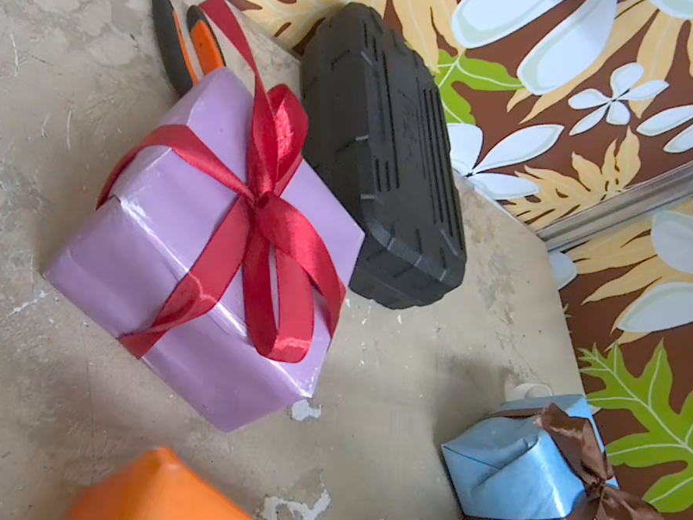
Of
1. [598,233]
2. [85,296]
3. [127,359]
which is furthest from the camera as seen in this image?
[598,233]

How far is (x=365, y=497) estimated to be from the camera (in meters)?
0.377

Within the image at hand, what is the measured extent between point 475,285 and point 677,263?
0.356 m

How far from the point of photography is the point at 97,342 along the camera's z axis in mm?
257

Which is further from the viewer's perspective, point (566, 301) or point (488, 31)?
point (566, 301)

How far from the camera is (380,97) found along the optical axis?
0.471m

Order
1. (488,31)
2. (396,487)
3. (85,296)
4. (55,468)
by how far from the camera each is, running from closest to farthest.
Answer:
1. (55,468)
2. (85,296)
3. (396,487)
4. (488,31)

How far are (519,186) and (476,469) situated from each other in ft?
1.639

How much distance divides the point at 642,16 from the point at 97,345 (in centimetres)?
61.3

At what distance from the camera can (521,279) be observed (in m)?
0.772

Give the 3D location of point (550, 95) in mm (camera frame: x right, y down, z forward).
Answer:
(219, -170, 705)

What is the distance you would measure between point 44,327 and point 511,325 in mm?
567

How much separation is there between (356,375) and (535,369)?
13.73 inches

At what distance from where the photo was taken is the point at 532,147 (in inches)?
30.68

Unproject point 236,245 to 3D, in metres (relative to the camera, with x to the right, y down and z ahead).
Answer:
(-0.054, -0.006, 0.252)

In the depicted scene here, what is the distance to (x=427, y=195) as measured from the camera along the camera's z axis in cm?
47.3

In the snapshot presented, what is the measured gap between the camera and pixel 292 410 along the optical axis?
1.160 ft

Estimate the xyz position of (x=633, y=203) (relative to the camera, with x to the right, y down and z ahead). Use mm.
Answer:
(391, -66, 894)

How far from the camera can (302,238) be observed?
25.3 centimetres

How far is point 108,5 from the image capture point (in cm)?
35.8

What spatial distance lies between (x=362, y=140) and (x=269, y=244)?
0.656 ft

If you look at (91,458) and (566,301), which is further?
(566,301)
